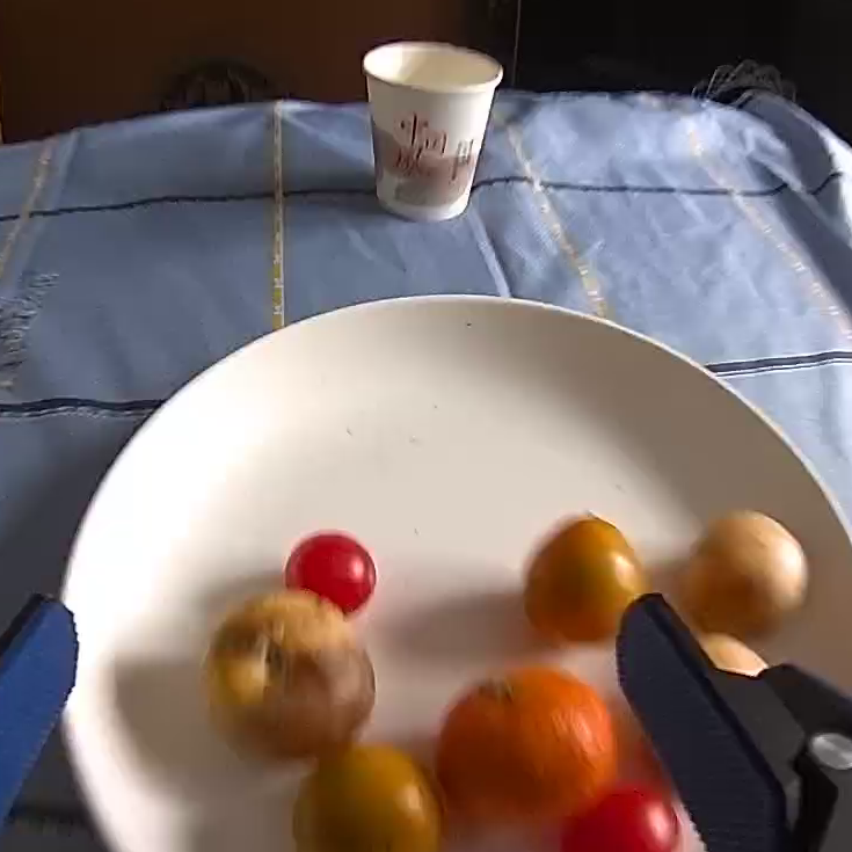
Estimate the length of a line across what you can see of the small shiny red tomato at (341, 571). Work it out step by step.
Physical size ≈ 2.7 cm
Edge pixels: (292, 548), (375, 588)
Size in the image = sqrt((375 - 292)^2 + (588 - 548)^2) = 92 px
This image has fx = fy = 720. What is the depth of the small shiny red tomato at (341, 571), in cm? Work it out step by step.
Distance from the camera = focal length * physical size / size in the image = 720 * 2.7 / 92 = 21.1 cm
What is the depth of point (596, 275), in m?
0.35
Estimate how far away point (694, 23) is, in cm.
98.3
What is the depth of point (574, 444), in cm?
26.6
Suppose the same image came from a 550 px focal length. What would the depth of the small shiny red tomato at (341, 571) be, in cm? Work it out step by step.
Distance from the camera = focal length * physical size / size in the image = 550 * 2.7 / 92 = 16.1 cm
